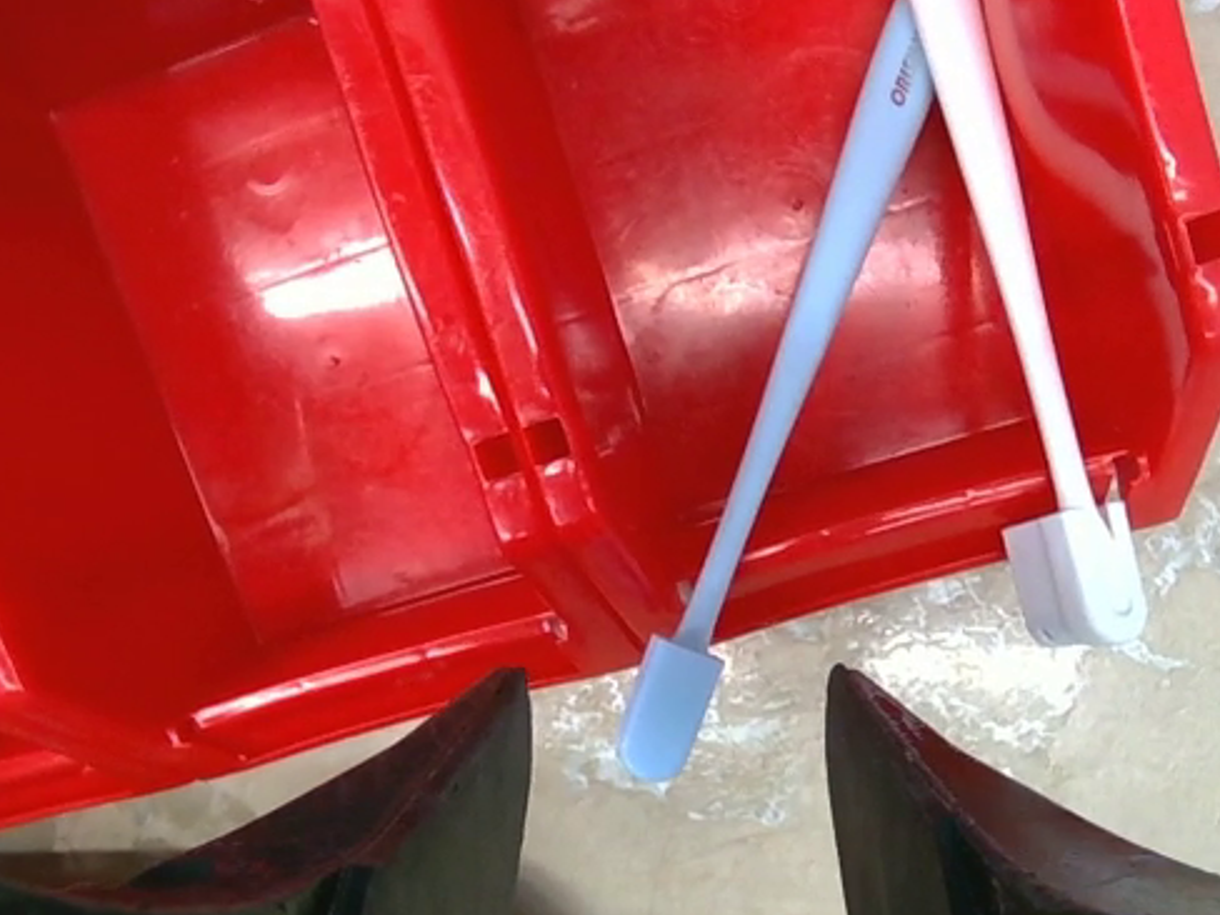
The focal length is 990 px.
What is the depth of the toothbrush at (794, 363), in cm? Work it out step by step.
Physical size ≈ 16.3 cm
Edges: (640, 778), (916, 35)
Size in the image = √((916 − 640)² + (778 − 35)²) = 793 px
Distance = focal length × physical size / size in the image = 990 × 16.3 / 793 = 20.3 cm
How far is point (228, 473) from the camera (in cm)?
25.8
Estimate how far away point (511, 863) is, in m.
0.13
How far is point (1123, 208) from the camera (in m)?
0.17
